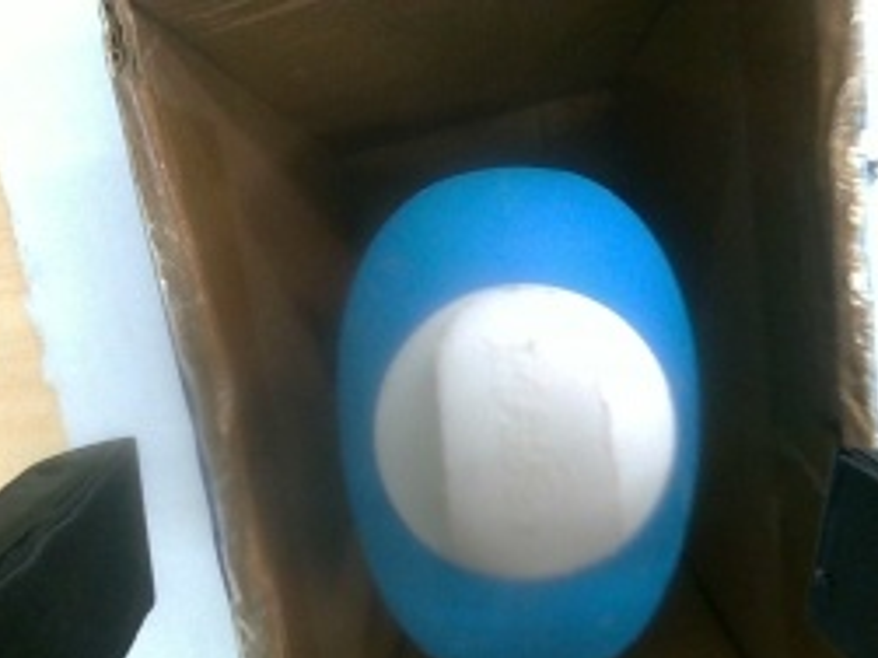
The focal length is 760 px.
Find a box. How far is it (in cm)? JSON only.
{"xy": [302, 106], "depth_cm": 18.2}
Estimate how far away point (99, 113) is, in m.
0.284
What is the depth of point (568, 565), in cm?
8.5
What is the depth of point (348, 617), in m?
0.172
